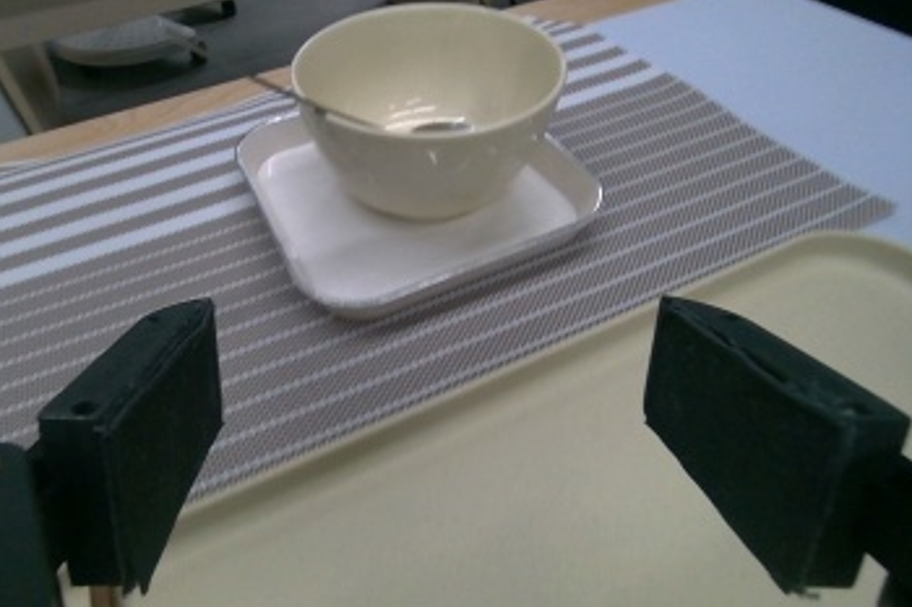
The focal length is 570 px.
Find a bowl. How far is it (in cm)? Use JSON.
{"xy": [413, 66], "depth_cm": 29.5}
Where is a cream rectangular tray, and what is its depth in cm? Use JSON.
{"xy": [512, 498], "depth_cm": 18.5}
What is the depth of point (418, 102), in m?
0.303
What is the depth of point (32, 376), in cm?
23.3
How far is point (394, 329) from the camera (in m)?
0.237
